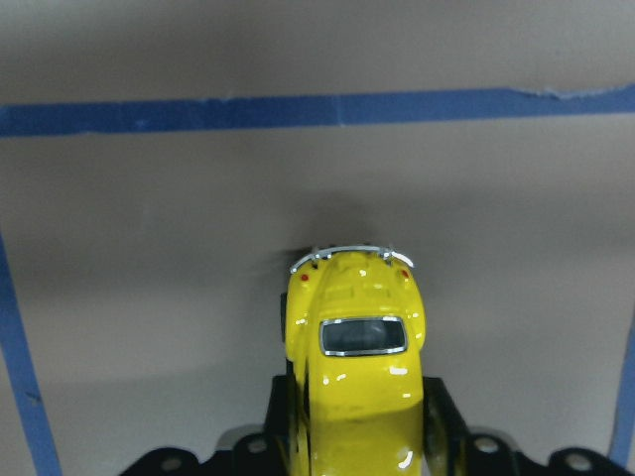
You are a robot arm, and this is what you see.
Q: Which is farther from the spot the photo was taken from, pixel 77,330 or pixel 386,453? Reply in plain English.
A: In terms of distance to the camera, between pixel 77,330 and pixel 386,453 the larger belongs to pixel 77,330.
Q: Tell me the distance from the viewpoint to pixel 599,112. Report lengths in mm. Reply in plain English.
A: From where the picture was taken, pixel 599,112 is about 158 millimetres away.
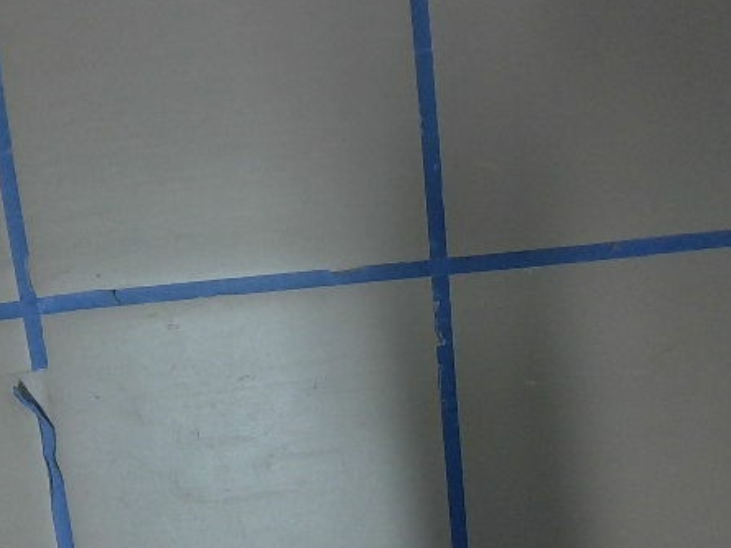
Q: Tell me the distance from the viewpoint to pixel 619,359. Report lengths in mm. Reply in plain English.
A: From where the picture was taken, pixel 619,359 is about 452 millimetres away.
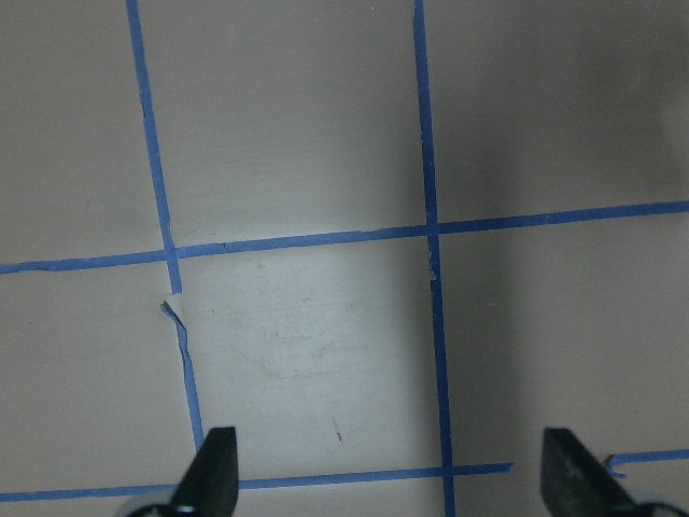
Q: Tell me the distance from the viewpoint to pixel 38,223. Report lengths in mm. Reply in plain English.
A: From where the picture was taken, pixel 38,223 is about 457 millimetres away.
